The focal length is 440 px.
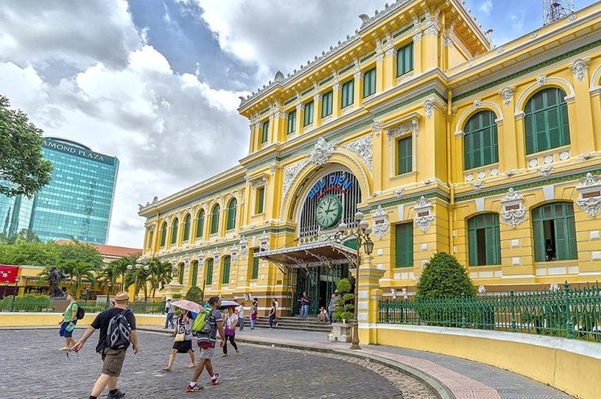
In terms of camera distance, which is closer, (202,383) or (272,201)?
(202,383)

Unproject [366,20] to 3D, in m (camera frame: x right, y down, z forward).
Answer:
(3.61, -9.81, 23.84)

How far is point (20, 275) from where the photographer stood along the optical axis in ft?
145

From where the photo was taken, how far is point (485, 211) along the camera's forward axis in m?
17.7

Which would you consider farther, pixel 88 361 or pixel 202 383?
pixel 88 361

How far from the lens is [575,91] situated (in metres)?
16.1

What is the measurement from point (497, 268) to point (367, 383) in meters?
10.7

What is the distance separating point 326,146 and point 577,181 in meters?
12.6

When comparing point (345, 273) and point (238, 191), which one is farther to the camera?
point (238, 191)

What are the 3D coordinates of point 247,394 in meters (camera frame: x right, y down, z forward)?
(-0.90, 3.29, 7.36)

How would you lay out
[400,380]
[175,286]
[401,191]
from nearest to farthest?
1. [400,380]
2. [401,191]
3. [175,286]

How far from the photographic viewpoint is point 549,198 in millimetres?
15992

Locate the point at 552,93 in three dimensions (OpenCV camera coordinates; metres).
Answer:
(9.85, -4.15, 17.02)

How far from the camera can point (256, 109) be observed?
102 feet

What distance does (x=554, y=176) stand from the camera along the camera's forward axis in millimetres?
15969

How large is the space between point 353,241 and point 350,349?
896 centimetres

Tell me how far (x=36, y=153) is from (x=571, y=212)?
26.5m

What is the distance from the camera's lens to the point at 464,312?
12336 millimetres

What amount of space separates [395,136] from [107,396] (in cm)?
1692

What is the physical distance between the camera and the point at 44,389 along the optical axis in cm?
734

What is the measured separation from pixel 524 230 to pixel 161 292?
30.6m

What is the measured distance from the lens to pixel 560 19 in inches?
669

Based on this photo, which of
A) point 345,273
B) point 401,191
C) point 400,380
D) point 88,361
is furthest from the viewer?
point 345,273
